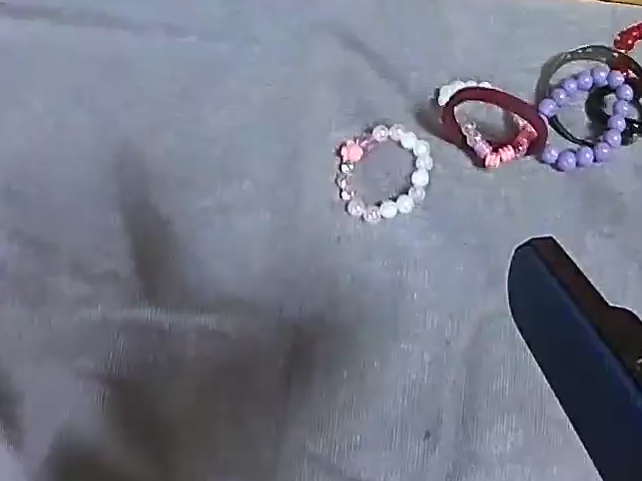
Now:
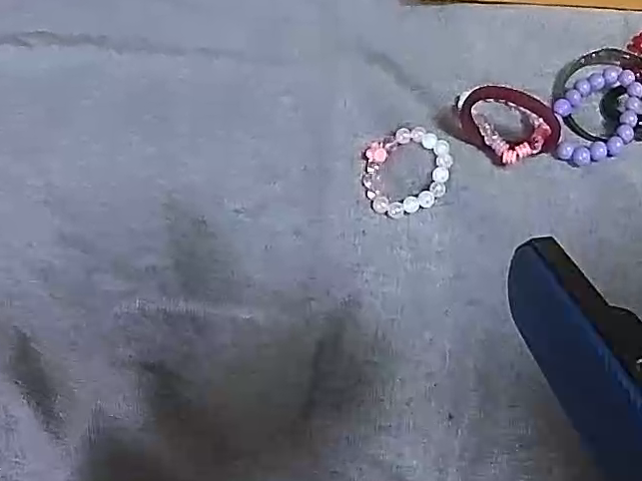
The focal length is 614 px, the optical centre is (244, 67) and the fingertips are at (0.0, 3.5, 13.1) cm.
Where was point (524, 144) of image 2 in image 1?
[508, 147]
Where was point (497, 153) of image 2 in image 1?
[480, 155]
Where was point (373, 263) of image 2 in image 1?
[348, 270]
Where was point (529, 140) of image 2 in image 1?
[513, 142]
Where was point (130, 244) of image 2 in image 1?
[90, 245]
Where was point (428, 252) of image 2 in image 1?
[406, 260]
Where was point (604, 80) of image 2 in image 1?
[591, 79]
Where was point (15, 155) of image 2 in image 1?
out of view
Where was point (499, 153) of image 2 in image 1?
[482, 155]
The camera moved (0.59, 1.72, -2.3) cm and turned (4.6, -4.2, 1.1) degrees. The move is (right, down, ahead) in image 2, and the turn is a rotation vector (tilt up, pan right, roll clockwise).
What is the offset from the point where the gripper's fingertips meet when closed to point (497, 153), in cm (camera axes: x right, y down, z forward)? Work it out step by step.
Match in image 1: (480, 155)
Lens distortion: significant, but it mostly cancels in the depth
Corrected for the turn = (480, 155) rotated by (-4.6, 4.2, -1.1) degrees = (540, 204)
Parallax in y = 204 - 153 = 51 px
Pixels from centre = 204 - 67 = 137 px
Depth = (focal length * move down - pixels from centre * move ahead) / parallax = (614 * 1.72 - 137 * (-2.3)) / 51 = (1056.08 - (-315.1)) / 51 = 1371.18 / 51 = 26.9 cm
Right of the camera: about 11.9 cm
Down from the camera: about 4.1 cm
From the fingertips = (right, down, depth) - fingertips = (11.9, 4.1, 26.9) - (0.0, 3.5, 13.1) = (11.9, 0.6, 13.8) cm
Between the fingers? no
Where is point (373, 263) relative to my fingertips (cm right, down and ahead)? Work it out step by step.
Match in image 1: (348, 270)
Lens distortion: small
Corrected for the turn = (348, 270) rotated by (-4.6, 4.2, -1.1) degrees = (404, 327)
Parallax in y = 327 - 263 = 64 px
Pixels from centre = 327 - 67 = 260 px
Depth = (focal length * move down - pixels from centre * move ahead) / parallax = (614 * 1.72 - 260 * (-2.3)) / 64 = (1056.08 - (-598)) / 64 = 1654.08 / 64 = 25.8 cm
Right of the camera: about 5.8 cm
Down from the camera: about 8.8 cm
From the fingertips = (right, down, depth) - fingertips = (5.8, 8.8, 25.8) - (0.0, 3.5, 13.1) = (5.8, 5.3, 12.7) cm
Between the fingers? no
